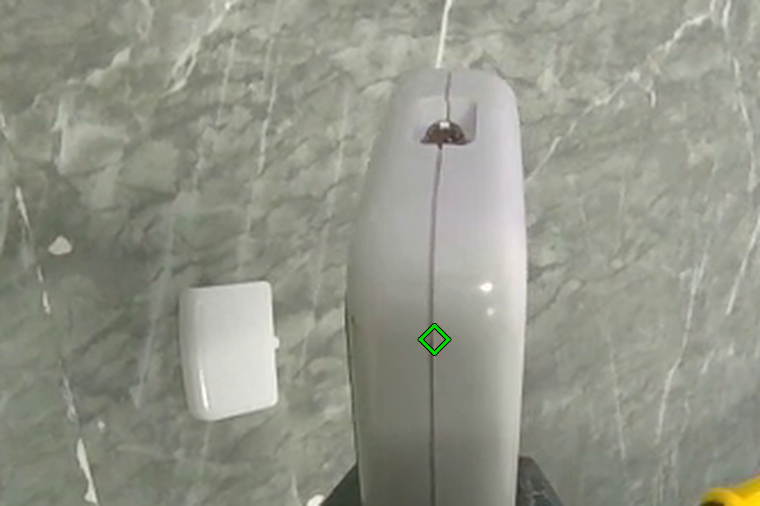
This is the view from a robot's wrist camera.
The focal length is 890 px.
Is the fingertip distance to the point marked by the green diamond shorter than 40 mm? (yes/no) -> No.
